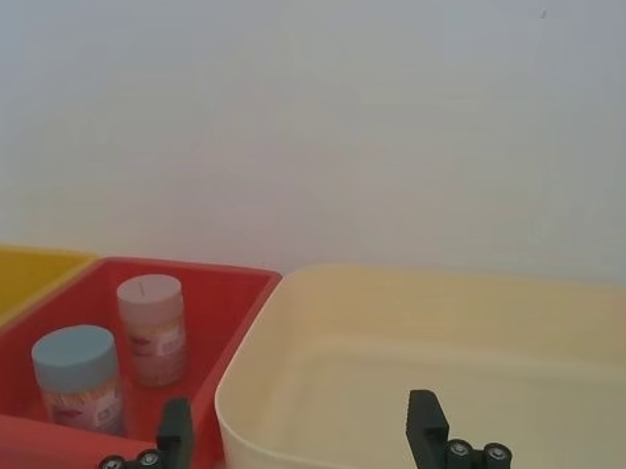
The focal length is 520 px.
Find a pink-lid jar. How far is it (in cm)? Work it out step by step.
Location: (150, 302)
Edges: (147, 276), (161, 385)
Apparent size = √((161 - 147)² + (385 - 276)²) = 110 px
Actual size ≈ 8.8 cm
Depth = focal length × actual size / apparent size = 520 × 8.8 / 110 = 41.6 cm
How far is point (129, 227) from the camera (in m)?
0.57
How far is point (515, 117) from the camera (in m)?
0.44
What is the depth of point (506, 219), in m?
0.48
